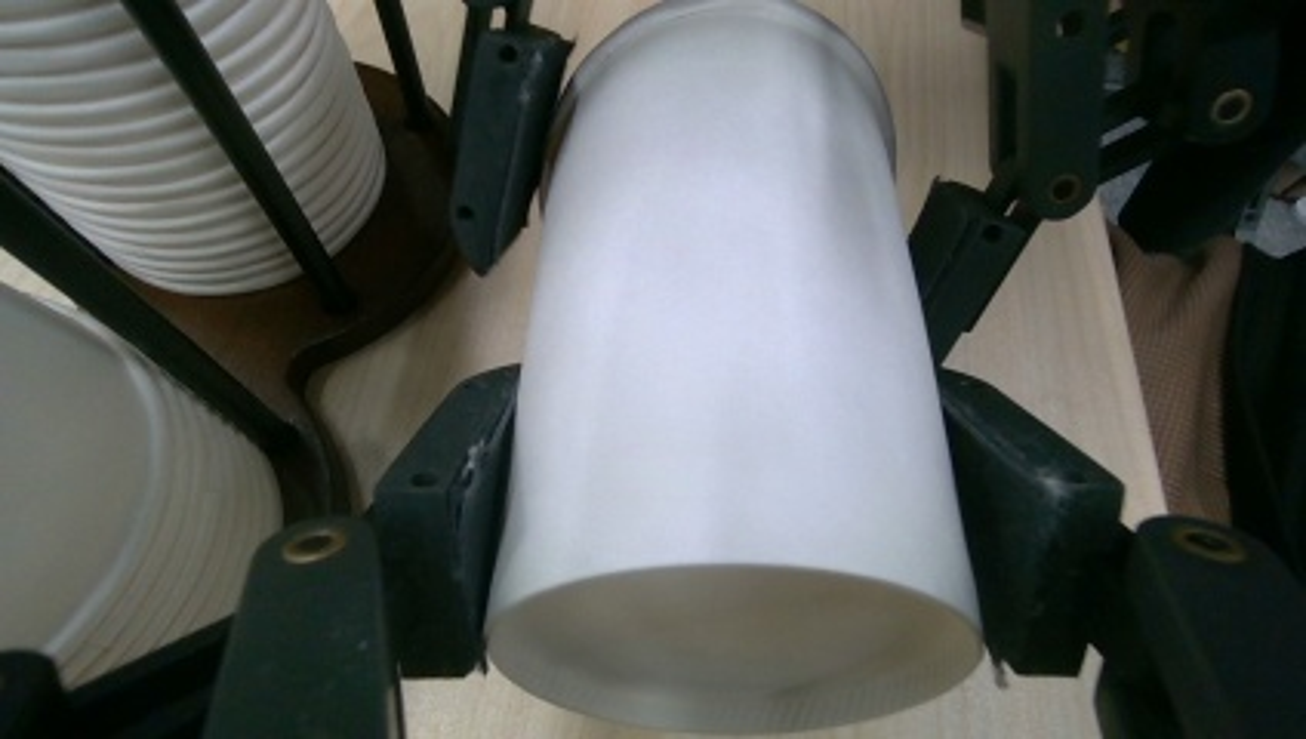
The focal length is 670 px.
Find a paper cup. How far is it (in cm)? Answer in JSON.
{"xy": [731, 592], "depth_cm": 5.8}
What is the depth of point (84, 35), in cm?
10.6
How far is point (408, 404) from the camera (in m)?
0.170
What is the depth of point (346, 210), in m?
0.171
